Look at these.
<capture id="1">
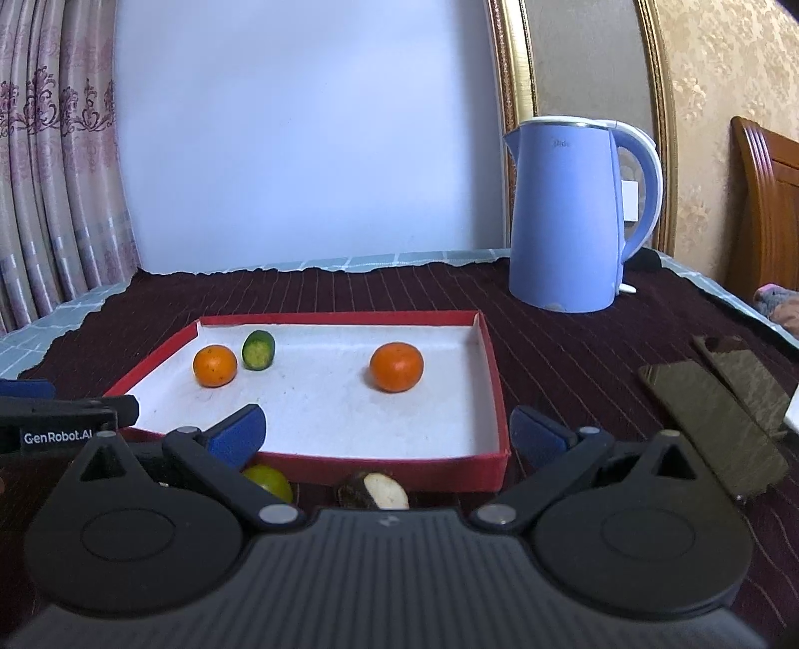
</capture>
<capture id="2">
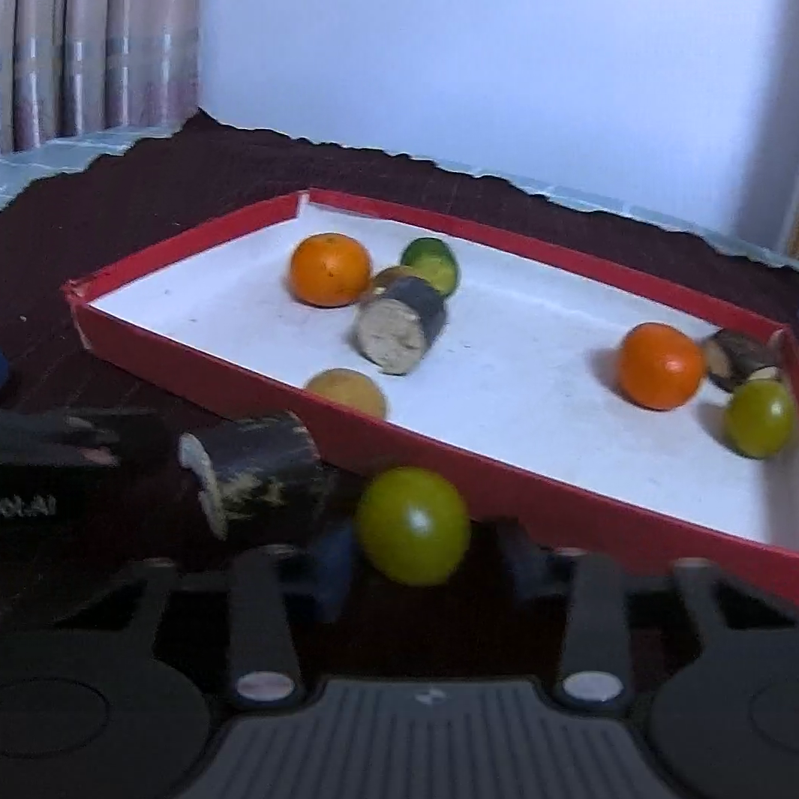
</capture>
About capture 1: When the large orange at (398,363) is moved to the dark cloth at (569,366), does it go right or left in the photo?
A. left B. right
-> B
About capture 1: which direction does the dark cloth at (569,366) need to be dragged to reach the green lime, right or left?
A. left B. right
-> A
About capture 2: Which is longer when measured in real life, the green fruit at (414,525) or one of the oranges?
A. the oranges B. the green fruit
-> A
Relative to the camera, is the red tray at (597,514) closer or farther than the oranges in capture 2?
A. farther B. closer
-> B
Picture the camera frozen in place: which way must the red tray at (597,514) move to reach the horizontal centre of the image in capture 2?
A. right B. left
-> B
